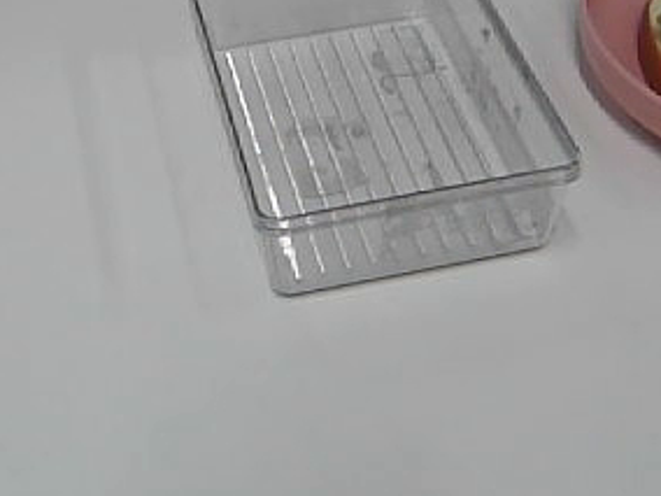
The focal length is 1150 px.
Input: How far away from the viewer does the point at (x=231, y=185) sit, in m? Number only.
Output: 0.525
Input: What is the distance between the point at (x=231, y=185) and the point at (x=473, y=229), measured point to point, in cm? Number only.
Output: 11.5
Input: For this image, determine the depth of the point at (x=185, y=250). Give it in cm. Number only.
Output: 49.6
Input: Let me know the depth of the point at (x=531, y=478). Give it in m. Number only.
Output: 0.416
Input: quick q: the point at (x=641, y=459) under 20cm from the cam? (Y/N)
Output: N.
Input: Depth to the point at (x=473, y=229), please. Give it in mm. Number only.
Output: 481
